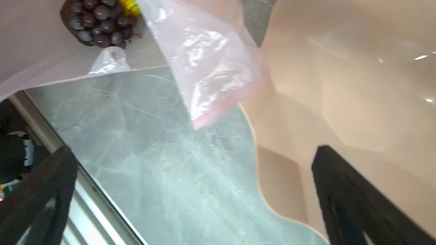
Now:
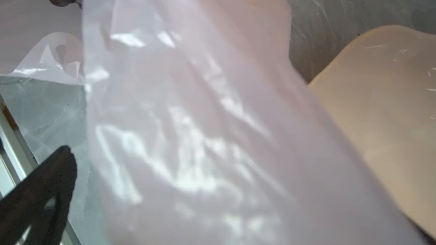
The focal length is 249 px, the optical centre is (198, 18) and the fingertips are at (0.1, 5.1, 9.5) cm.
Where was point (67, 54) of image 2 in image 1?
[117, 55]
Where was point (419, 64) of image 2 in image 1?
[315, 7]
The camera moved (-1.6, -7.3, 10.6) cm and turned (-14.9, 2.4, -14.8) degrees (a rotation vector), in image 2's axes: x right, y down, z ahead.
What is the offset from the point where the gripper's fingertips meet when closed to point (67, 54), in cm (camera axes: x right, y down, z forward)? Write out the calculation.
Match in image 1: (117, 55)
Lens distortion: small
With the camera's turn undone = (117, 55) rotated by (14.9, -2.4, 14.8) degrees = (106, -33)
Parallax in y = -33 - 54 = -87 px
Pixels from centre = -33 - 18 = -51 px
Depth = (focal length × move down - pixels from centre × move ahead) / parallax = (249 × (-7.3) - (-51) × 10.6) / (-87) = (-1817.7 - (-540.6)) / (-87) = -1277.1 / (-87) = 14.7 cm
Right of the camera = (x - centre x) × depth / focal length = (67 - 198) × 14.7 / 249 = -7.7 cm
Down from the camera = (y - centre y) × depth / focal length = (54 - 18) × 14.7 / 249 = 2.1 cm
Offset = (right, down, depth) - fingertips = (-7.7, 2.1, 14.7) - (0.1, 5.1, 9.5) = (-7.8, -3.0, 5.2) cm
If I closed now, would that point be between the fingertips? no
